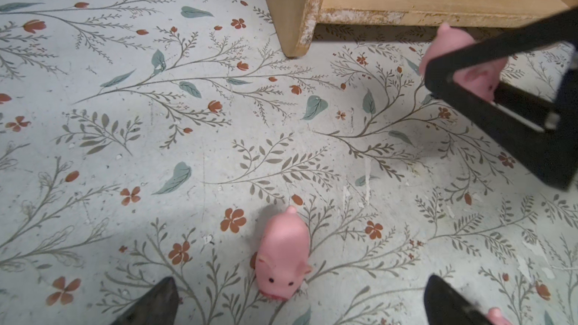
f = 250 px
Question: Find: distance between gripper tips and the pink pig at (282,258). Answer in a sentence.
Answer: The straight-line distance between the gripper tips and the pink pig at (282,258) is 51 millimeters.

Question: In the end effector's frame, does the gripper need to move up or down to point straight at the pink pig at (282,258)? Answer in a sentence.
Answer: In the end effector's frame, the vertical direction toward the pink pig at (282,258) is down.

